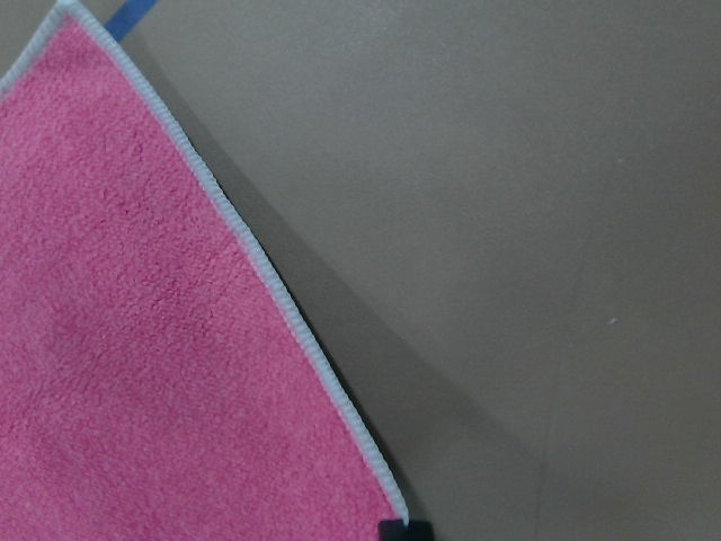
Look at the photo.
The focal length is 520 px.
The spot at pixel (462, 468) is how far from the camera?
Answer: 18.0 cm
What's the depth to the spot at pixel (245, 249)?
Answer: 19.4 cm
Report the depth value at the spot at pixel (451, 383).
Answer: 18.0 cm
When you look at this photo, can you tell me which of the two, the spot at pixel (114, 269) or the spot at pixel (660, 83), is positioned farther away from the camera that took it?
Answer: the spot at pixel (114, 269)
